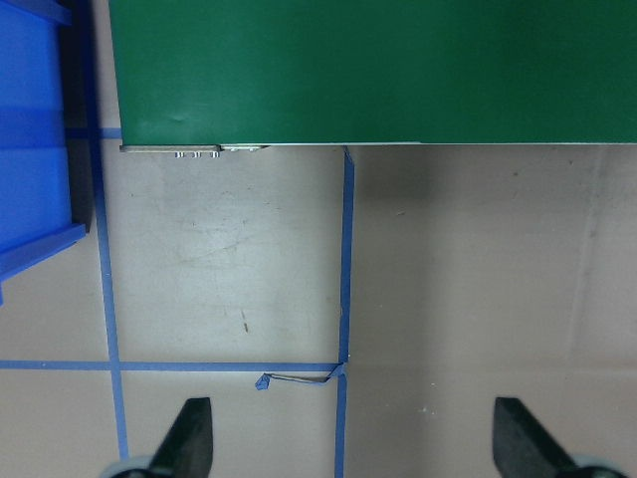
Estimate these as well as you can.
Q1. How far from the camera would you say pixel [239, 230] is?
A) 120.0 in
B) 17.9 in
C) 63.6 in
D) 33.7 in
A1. B

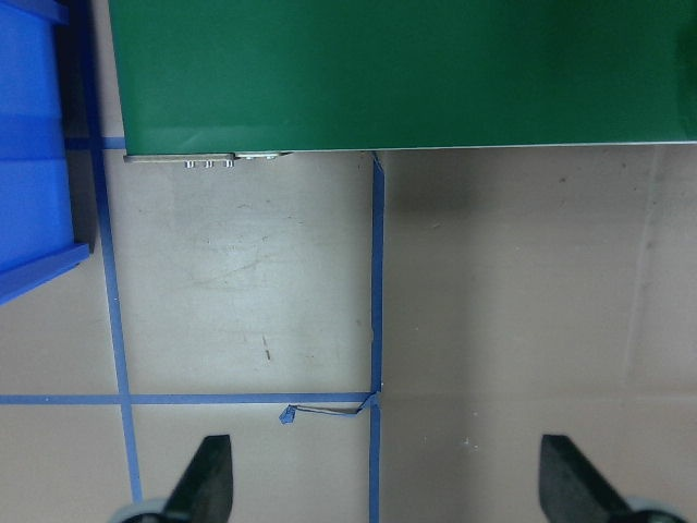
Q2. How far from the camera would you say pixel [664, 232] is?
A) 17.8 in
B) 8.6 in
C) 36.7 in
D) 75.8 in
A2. A

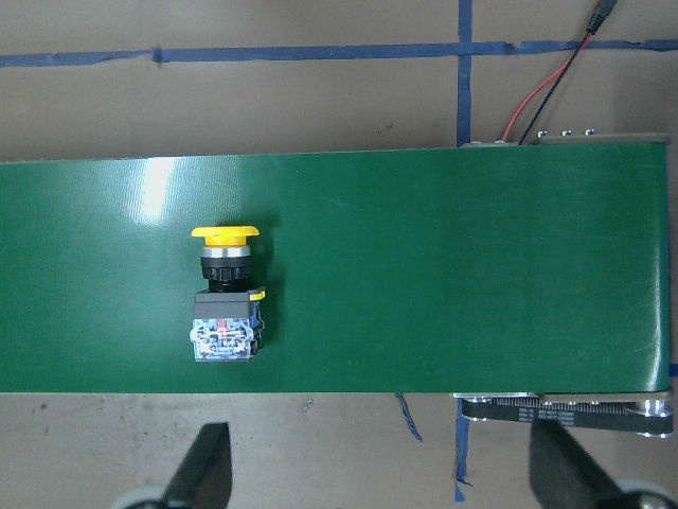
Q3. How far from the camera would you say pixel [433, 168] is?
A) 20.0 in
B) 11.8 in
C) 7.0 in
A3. B

